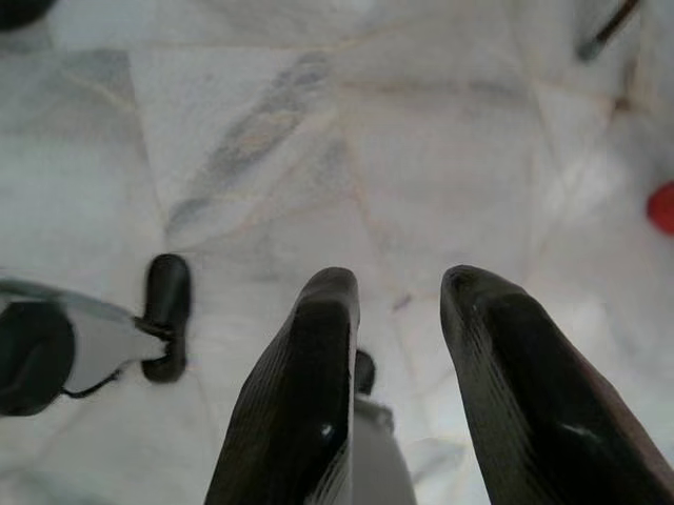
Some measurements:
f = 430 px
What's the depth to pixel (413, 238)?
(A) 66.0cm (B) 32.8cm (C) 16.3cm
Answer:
(A) 66.0cm
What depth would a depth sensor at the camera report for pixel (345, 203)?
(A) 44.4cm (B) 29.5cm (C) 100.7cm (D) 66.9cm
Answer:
(D) 66.9cm
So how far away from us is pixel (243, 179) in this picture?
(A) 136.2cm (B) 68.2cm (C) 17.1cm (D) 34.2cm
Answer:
(B) 68.2cm
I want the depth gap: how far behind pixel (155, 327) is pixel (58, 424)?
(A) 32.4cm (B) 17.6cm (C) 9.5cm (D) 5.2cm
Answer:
(C) 9.5cm
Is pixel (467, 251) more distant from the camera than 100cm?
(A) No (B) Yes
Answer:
(A) No
